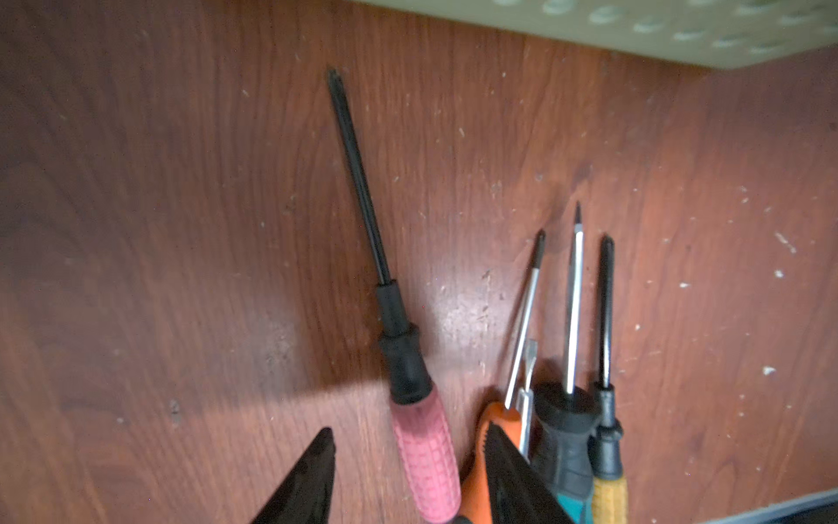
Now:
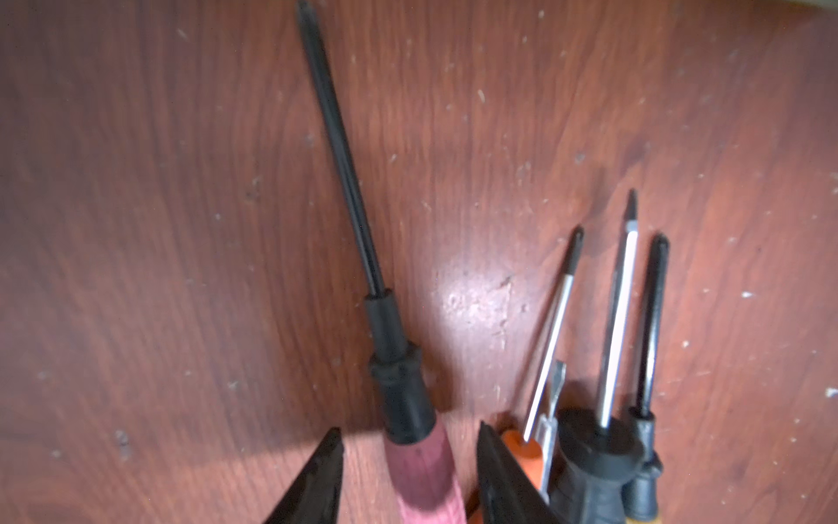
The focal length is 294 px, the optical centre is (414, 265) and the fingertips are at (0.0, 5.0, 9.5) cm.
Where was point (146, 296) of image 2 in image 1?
[204, 287]
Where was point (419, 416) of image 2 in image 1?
[418, 382]
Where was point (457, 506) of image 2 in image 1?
[450, 461]
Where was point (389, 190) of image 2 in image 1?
[393, 203]
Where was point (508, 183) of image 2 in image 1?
[485, 197]
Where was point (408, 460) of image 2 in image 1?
[410, 416]
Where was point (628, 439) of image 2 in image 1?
[590, 404]
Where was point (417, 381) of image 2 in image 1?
[416, 354]
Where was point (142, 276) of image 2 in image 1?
[202, 271]
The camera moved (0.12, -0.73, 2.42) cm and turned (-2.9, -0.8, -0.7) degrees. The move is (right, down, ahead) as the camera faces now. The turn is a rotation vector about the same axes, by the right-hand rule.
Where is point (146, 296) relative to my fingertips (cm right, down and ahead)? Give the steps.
Match in image 1: (204, 287)
Lens distortion: small
Without the rotation = (204, 287) rotated by (2.9, 0.8, 0.7) degrees = (210, 269)
Disparity in x = 210 − 146 = 64 px
Pixels from centre = 210 − 414 = -204 px
Depth = (focal length × move right − pixels from centre × move ahead) ÷ disparity = (294 × 0.12 − (-204) × 2.42) ÷ 64 = (35.28 − (-493.68)) ÷ 64 = 528.96 ÷ 64 = 8.3 cm
Right of the camera = (x − centre x) × depth ÷ focal length = (146 − 414) × 8.3 ÷ 294 = -7.6 cm
Down from the camera = (y − centre y) × depth ÷ focal length = (296 − 265) × 8.3 ÷ 294 = 0.9 cm
From the fingertips = (right, down, depth) − fingertips = (-7.6, 0.9, 8.3) − (0.0, 5.0, 9.5) = (-7.6, -4.1, -1.2) cm
Between the fingers? no
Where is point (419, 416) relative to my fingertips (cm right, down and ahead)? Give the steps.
Match in image 1: (418, 382)
Lens distortion: small
Without the rotation = (418, 382) rotated by (2.9, 0.8, 0.7) degrees = (421, 365)
Disparity in y = 365 − 416 = -51 px
Pixels from centre = 365 − 265 = 100 px
Depth = (focal length × move down − pixels from centre × move ahead) ÷ disparity = (294 × (-0.73) − 100 × 2.42) ÷ (-51) = (-214.62 − 242) ÷ (-51) = -456.62 ÷ (-51) = 9.0 cm
Right of the camera ≈ 0.2 cm
Down from the camera ≈ 4.3 cm
From the fingertips = (right, down, depth) − fingertips = (0.2, 4.3, 9.0) − (0.0, 5.0, 9.5) = (0.2, -0.7, -0.5) cm
Between the fingers? yes
